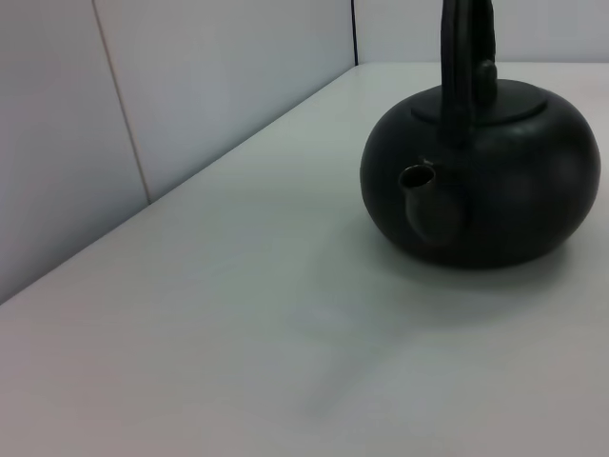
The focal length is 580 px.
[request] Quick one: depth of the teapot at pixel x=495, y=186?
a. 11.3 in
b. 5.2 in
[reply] a
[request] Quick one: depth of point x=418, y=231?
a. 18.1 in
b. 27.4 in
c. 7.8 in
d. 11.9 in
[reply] d
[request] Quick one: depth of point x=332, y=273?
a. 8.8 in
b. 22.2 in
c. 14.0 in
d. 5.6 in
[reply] c
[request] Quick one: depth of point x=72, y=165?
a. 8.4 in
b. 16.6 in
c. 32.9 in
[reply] b
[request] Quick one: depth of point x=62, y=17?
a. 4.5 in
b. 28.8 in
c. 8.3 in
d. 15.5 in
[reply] d
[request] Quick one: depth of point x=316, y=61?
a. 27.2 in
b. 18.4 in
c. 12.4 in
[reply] a
